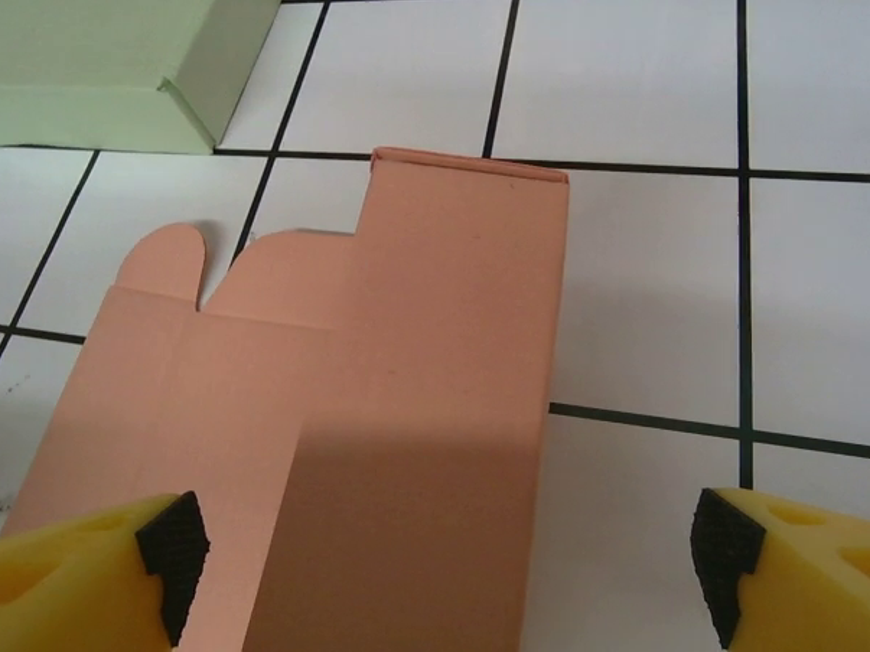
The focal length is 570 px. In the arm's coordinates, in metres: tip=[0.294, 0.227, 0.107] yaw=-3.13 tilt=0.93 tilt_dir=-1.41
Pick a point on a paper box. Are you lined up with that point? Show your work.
Paper box: at (391, 345)
Going straight down, the gripper lands at: (446, 522)
Error right in the picture: about -0.009 m
Error up in the picture: about 0.030 m
Picture right, in the arm's axes = (cos(yaw), sin(yaw)) = (cos(-3.13), sin(-3.13)) = (-1.000, -0.012)
Picture up, in the arm's axes = (-sin(yaw), cos(yaw)) = (0.012, -1.000)
Move = error right * picture right + error up * picture up = -0.009 * (-1.000, -0.012) + 0.030 * (0.012, -1.000) = (0.009, -0.030) m
Target = tip + move = (0.294, 0.227) + (0.009, -0.030) = (0.303, 0.197) m
Distance to move = sqrt(0.009^2 + (-0.030)^2) = 0.031 m
Lined up (within 0.02 m)? 0.031 >= 0.02, so no
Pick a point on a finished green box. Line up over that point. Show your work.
Finished green box: at (106, 54)
Going straight down, the gripper lands at: (446, 522)
Error right in the picture: about -0.160 m
Error up in the picture: about 0.205 m
Picture right, in the arm's axes = (cos(yaw), sin(yaw)) = (cos(-3.13), sin(-3.13)) = (-1.000, -0.012)
Picture up, in the arm's axes = (-sin(yaw), cos(yaw)) = (0.012, -1.000)
Move = error right * picture right + error up * picture up = -0.160 * (-1.000, -0.012) + 0.205 * (0.012, -1.000) = (0.162, -0.203) m
Target = tip + move = (0.294, 0.227) + (0.162, -0.203) = (0.456, 0.024) m
Distance to move = sqrt(0.162^2 + (-0.203)^2) = 0.260 m
Lined up to begin with (within 0.02 m)? 0.260 >= 0.02, so no
